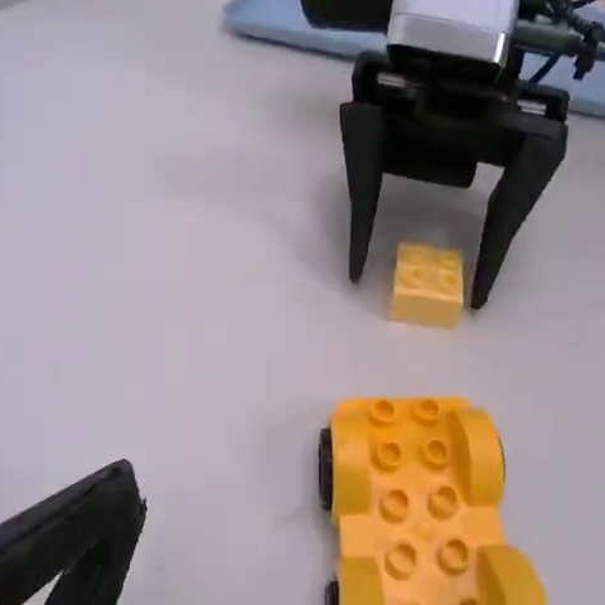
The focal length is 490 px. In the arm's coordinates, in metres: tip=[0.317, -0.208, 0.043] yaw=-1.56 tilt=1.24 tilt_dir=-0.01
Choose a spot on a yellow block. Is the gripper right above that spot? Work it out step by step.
Yellow block: at (419, 463)
Where the gripper would land: (365, 575)
Offset right in the picture ~ 0.017 m
Offset up in the picture ~ 0.037 m
Picture right, in the arm's axes = (cos(yaw), sin(yaw)) = (cos(-1.56), sin(-1.56)) = (0.011, -1.000)
Picture up, in the arm's axes = (-sin(yaw), cos(yaw)) = (1.000, 0.011)
Move = offset right * picture right + offset up * picture up = 0.017 * (0.011, -1.000) + 0.037 * (1.000, 0.011) = (0.037, -0.017) m
Goal = tip + move = (0.317, -0.208) + (0.037, -0.017) = (0.354, -0.225) m
Length of the move = sqrt(0.037**2 + (-0.017)**2) = 0.041 m
Lined up (within 0.02 m)? 0.041 >= 0.02, so no
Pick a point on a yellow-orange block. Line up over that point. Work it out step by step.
Yellow-orange block: at (426, 290)
Where the gripper would land: (365, 575)
Offset right in the picture ~ 0.025 m
Offset up in the picture ~ 0.121 m
Picture right, in the arm's axes = (cos(yaw), sin(yaw)) = (cos(-1.56), sin(-1.56)) = (0.011, -1.000)
Picture up, in the arm's axes = (-sin(yaw), cos(yaw)) = (1.000, 0.011)
Move = offset right * picture right + offset up * picture up = 0.025 * (0.011, -1.000) + 0.121 * (1.000, 0.011) = (0.121, -0.024) m
Goal = tip + move = (0.317, -0.208) + (0.121, -0.024) = (0.438, -0.232) m
Length of the move = sqrt(0.121**2 + (-0.024)**2) = 0.123 m
Lined up to begin with (within 0.02 m)? 0.123 >= 0.02, so no
